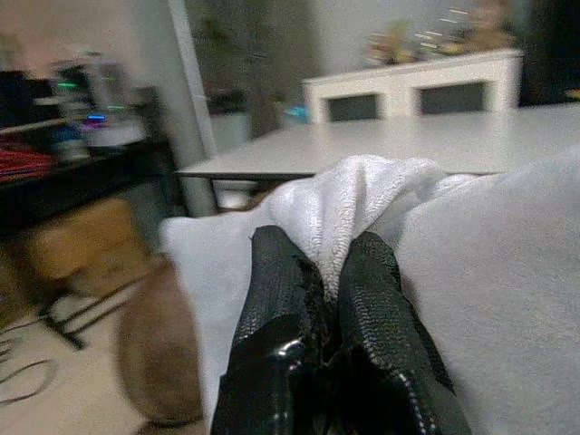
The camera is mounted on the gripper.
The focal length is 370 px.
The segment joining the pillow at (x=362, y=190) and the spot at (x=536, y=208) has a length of 3.6 centimetres.
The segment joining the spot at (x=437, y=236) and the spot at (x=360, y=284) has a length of 2.9 centimetres.
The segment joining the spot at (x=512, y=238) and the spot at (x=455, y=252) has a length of 1.1 centimetres.
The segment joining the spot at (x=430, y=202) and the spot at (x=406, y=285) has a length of 2.4 centimetres.
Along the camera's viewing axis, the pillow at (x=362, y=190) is 9.1 centimetres out.
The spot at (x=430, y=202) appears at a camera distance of 9.4 centimetres.
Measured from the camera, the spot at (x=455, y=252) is 8.2 centimetres away.
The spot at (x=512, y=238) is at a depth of 7.6 centimetres.
